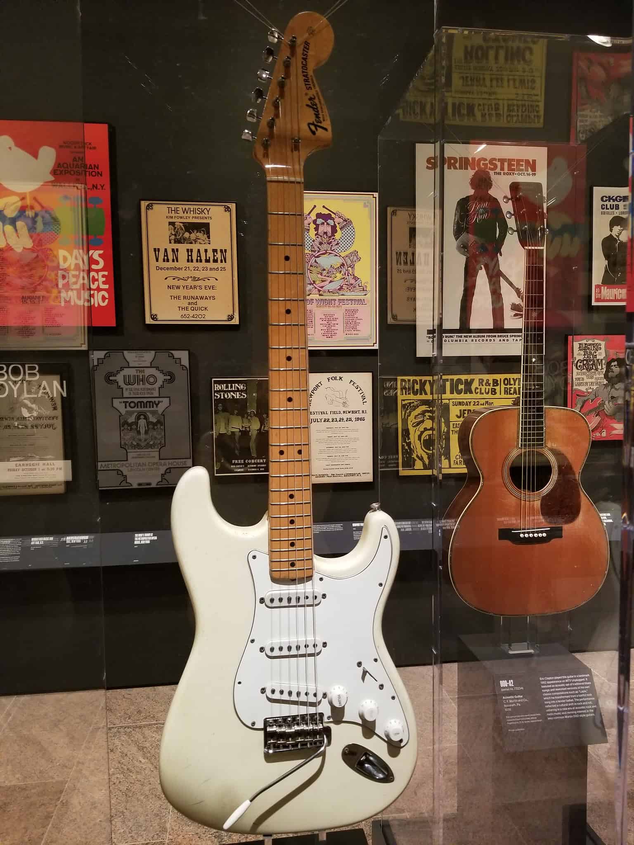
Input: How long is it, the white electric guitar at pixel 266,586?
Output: ~98.2 cm.
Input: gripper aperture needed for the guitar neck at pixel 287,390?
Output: ~4.6 cm.
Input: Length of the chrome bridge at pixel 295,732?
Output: ~7.8 cm.
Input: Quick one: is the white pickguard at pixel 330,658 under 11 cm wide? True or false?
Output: False.
